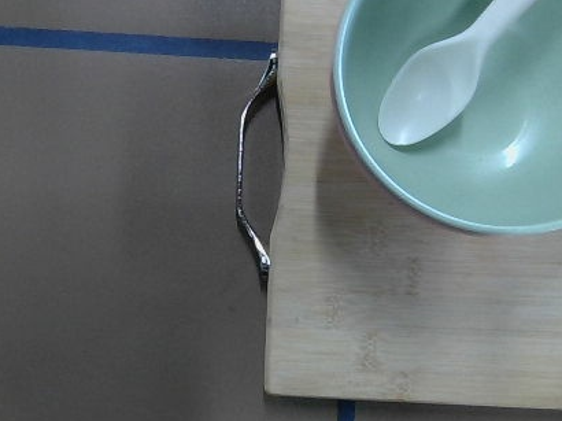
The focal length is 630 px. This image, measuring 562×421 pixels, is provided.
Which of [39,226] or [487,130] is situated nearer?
[487,130]

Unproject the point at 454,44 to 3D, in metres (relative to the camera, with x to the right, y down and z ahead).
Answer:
(0.076, -0.072, 0.284)

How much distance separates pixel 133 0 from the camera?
1.123 ft

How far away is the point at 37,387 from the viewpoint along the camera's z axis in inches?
12.74

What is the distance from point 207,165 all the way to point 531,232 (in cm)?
16.4

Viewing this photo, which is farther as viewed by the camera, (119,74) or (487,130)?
(119,74)

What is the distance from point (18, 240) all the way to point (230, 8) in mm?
167

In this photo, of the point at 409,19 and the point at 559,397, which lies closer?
the point at 409,19

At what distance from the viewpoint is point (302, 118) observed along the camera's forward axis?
1.074ft

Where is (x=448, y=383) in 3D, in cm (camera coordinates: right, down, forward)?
(8.4, 8.7, 31.9)

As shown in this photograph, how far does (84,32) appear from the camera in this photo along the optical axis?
34.0 centimetres

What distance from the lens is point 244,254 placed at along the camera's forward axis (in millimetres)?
333

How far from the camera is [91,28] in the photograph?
1.117ft

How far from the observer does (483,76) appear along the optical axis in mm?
311

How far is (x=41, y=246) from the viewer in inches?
12.98

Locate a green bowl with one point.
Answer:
(509,62)

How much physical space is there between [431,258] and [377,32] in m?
0.115

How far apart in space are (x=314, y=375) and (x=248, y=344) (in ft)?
0.124

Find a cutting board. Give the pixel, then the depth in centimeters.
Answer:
(476, 322), 32.2 centimeters
